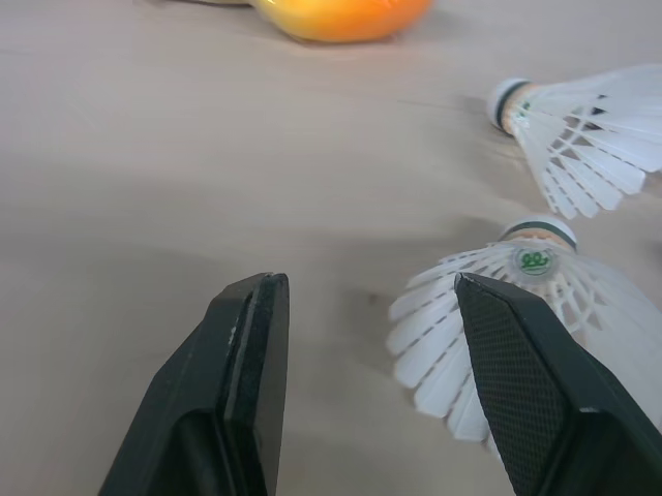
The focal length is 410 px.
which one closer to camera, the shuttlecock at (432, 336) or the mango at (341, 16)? The shuttlecock, it seems.
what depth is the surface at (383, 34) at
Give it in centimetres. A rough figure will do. About 26 cm.
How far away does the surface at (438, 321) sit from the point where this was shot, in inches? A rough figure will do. Looks like 5 in.
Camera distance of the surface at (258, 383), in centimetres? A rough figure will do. The surface at (258, 383) sits about 6 cm away.
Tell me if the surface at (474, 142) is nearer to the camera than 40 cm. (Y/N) Y
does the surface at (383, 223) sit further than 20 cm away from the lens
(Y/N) N
